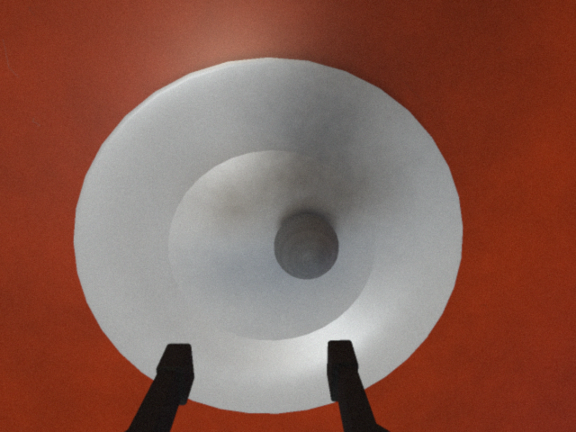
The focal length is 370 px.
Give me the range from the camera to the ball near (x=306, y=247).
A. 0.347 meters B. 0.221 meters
B.

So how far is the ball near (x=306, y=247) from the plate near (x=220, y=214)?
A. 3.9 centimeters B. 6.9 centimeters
B.

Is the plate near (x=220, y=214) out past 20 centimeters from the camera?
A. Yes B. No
A.

